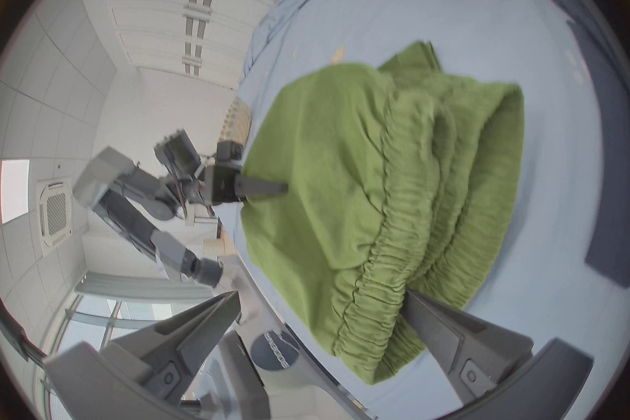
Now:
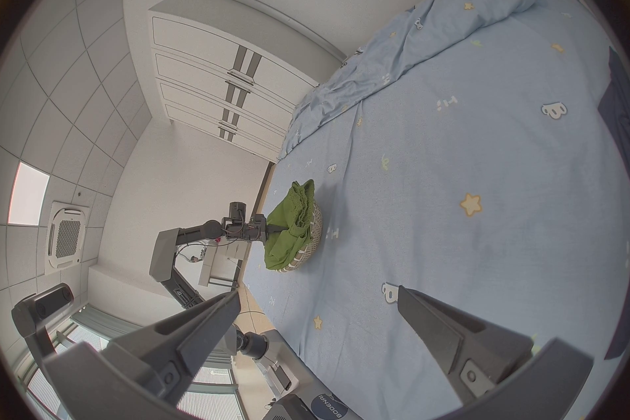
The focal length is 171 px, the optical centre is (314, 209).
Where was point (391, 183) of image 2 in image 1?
[293, 67]
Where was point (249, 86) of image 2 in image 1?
[207, 16]
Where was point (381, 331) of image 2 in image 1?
hidden
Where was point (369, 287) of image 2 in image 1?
hidden
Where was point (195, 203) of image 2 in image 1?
hidden
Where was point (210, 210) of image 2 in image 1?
hidden
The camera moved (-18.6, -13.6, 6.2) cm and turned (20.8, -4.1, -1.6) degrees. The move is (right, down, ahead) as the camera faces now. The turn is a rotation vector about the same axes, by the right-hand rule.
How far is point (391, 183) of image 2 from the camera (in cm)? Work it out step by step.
Match in image 1: (293, 67)
Lens distortion: too large to triangulate
Depth by eye ≈ 36.2 cm
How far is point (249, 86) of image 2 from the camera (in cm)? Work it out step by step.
Match in image 1: (207, 16)
Lens distortion: too large to triangulate
Depth by eye ≈ 122.0 cm
